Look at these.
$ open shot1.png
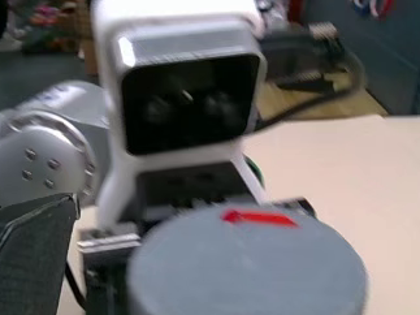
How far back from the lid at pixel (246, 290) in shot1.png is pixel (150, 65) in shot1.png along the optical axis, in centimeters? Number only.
5.3
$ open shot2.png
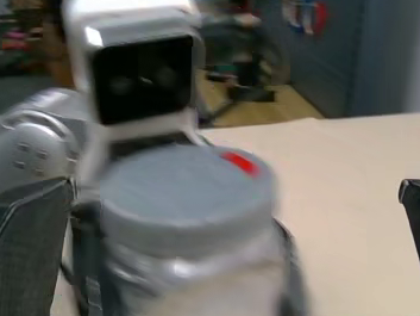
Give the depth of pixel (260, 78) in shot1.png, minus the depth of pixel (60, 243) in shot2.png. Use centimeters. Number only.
6.4
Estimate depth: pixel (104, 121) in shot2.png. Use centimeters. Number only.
17.8
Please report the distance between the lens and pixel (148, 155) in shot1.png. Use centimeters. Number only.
17.5
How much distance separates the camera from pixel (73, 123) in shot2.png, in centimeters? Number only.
24.9
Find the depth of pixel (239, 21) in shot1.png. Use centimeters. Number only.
15.6
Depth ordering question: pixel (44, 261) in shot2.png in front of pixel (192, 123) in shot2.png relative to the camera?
Yep
